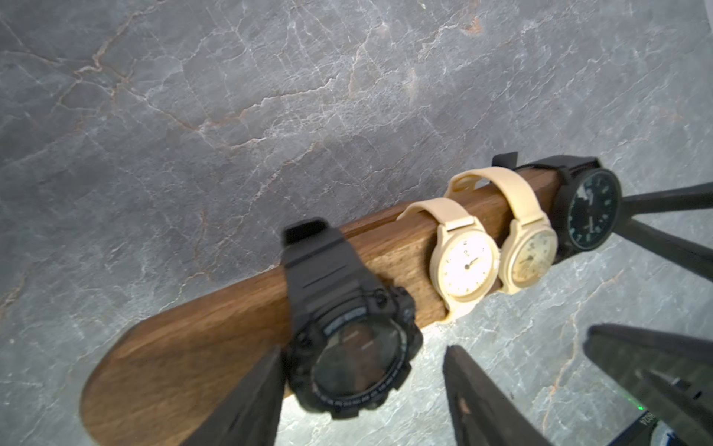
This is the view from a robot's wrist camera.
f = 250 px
Looking through the camera, the spot at pixel (485, 418) is about 6.6 cm away.
Comparing the spot at pixel (416, 42) and the dark-dial watch at (591, 207), the smaller distance from the camera belongs to the dark-dial watch at (591, 207).
The camera is separated from the spot at pixel (100, 239) by 15.5 cm.
